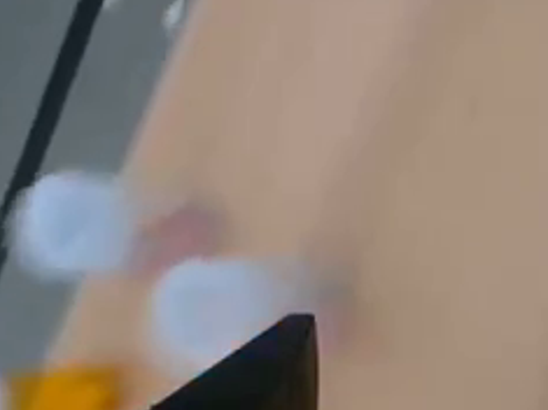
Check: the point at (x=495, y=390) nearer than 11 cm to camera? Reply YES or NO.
NO.

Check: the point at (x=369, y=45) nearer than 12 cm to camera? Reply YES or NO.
NO.

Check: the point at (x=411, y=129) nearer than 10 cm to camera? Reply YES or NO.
NO.

